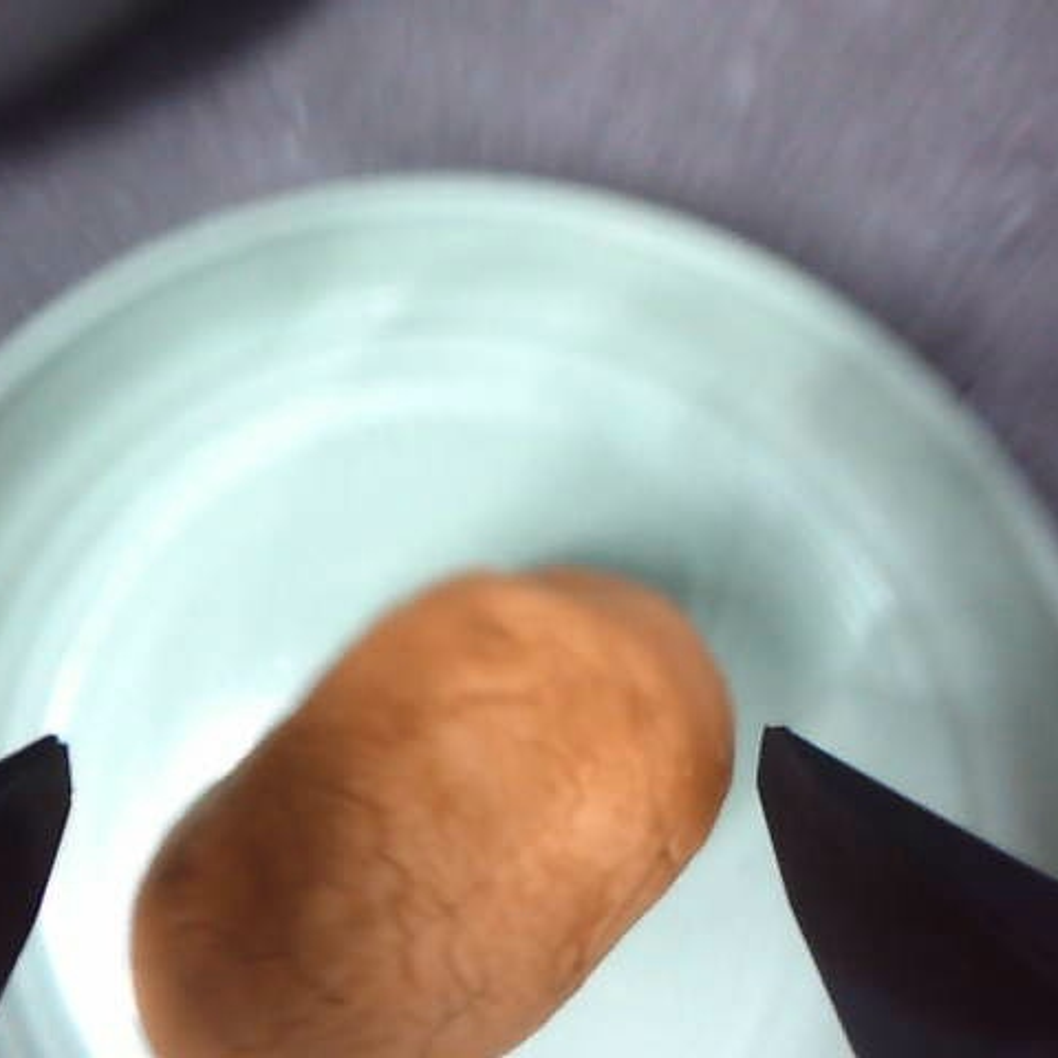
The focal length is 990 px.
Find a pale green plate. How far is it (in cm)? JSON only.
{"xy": [353, 355], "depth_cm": 16.8}
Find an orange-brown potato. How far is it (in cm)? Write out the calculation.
Location: (444, 827)
Edges: (292, 713), (576, 987)
Size in the image = sqrt((576 - 292)^2 + (987 - 713)^2) = 395 px
Actual size: about 4.7 cm
Distance from the camera = focal length * actual size / size in the image = 990 * 4.7 / 395 = 11.8 cm
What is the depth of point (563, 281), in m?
0.16
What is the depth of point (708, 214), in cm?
17.3
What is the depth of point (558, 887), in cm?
11.4
